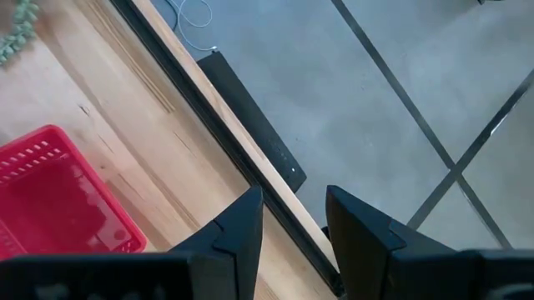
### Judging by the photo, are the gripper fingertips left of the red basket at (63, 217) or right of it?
right

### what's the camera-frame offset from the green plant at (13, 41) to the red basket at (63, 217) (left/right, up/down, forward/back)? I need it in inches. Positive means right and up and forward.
(2.6, -7.9, -0.4)

